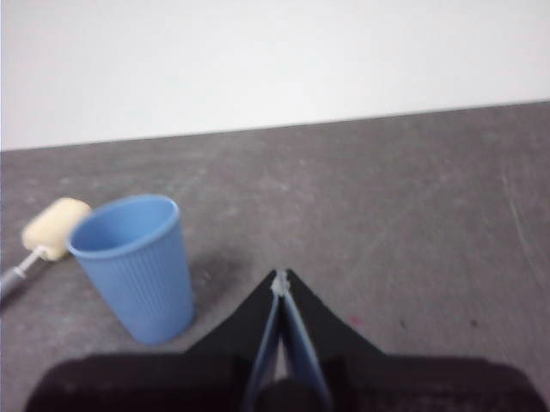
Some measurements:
In the actual world, the surface at <137, 132> is how far from the cup at <137, 265>?
[A] 60.4 cm
[B] 29.9 cm
A
Determine the distance from the surface at <265, 15> to the surface at <180, 289>.
[A] 28.5 cm
[B] 52.3 cm
[C] 15.5 cm
B
For this image, determine the depth of the surface at <180, 289>.
[A] 31.3 cm
[B] 50.4 cm
[C] 19.5 cm
[D] 12.1 cm
A
